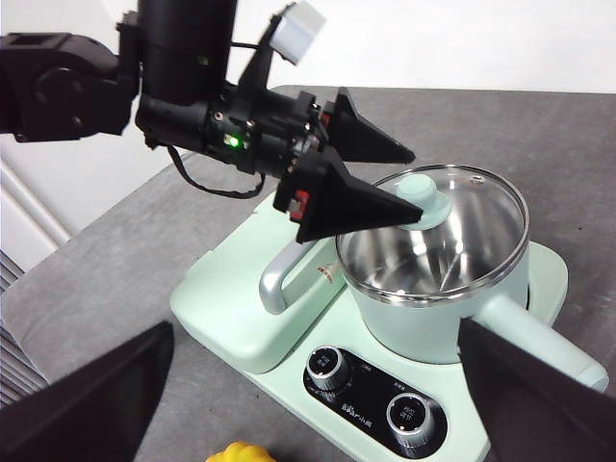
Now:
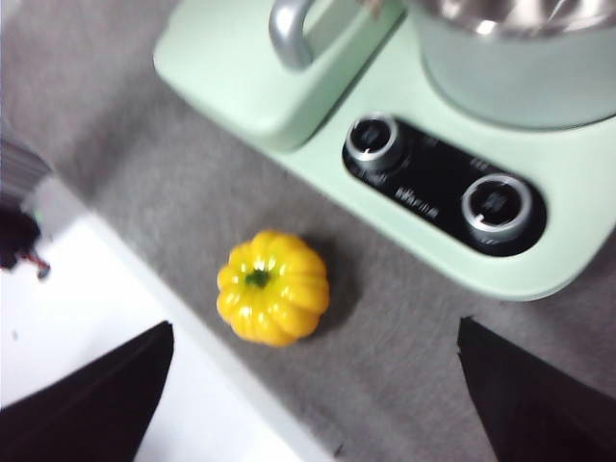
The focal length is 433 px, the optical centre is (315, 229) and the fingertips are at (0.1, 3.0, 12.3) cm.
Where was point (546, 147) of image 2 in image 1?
[441, 375]
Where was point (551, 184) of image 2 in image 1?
[446, 401]
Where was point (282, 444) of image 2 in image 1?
out of view
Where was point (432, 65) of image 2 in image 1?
[364, 316]
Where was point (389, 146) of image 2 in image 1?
[336, 370]
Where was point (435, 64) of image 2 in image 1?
[365, 315]
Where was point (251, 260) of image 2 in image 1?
out of view
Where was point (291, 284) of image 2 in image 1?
out of view
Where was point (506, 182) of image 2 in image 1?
[413, 397]
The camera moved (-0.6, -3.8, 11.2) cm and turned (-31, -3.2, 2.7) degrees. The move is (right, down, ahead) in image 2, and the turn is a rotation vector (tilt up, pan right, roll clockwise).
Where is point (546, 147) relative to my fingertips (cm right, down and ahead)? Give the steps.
In image 1: (441, 375)
Lens distortion: small
Corrected for the turn = (441, 375) rotated by (31, 3.2, -2.7) degrees = (466, 128)
Parallax in x = 466 - 546 = -80 px
Pixels from centre = 466 - 315 = 151 px
Depth = (focal length × move right - pixels from centre × move ahead) / parallax = (433 × (-0.6) - 151 × 11.2) / (-80) = (-259.8 - 1691.2) / (-80) = -1951 / (-80) = 24.4 cm
Right of the camera = (x - centre x) × depth / focal length = (546 - 315) × 24.4 / 433 = 13.0 cm
Down from the camera = (y - centre y) × depth / focal length = (147 - 229) × 24.4 / 433 = -4.6 cm
Offset = (right, down, depth) - fingertips = (13.0, -4.6, 24.4) - (0.1, 3.0, 12.3) = (12.9, -7.6, 12.1) cm
Is that point where the fingertips would close? no
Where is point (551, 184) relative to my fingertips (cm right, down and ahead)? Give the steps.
In image 1: (446, 401)
Lens distortion: small
Corrected for the turn = (446, 401) rotated by (31, 3.2, -2.7) degrees = (467, 152)
Parallax in x = 467 - 551 = -84 px
Pixels from centre = 467 - 315 = 152 px
Depth = (focal length × move right - pixels from centre × move ahead) / parallax = (433 × (-0.6) - 152 × 11.2) / (-84) = (-259.8 - 1702.4) / (-84) = -1962.2 / (-84) = 23.4 cm
Right of the camera = (x - centre x) × depth / focal length = (551 - 315) × 23.4 / 433 = 12.8 cm
Down from the camera = (y - centre y) × depth / focal length = (184 - 229) × 23.4 / 433 = -2.4 cm
Offset = (right, down, depth) - fingertips = (12.8, -2.4, 23.4) - (0.1, 3.0, 12.3) = (12.7, -5.4, 11.1) cm
Is that point where the fingertips would close? no
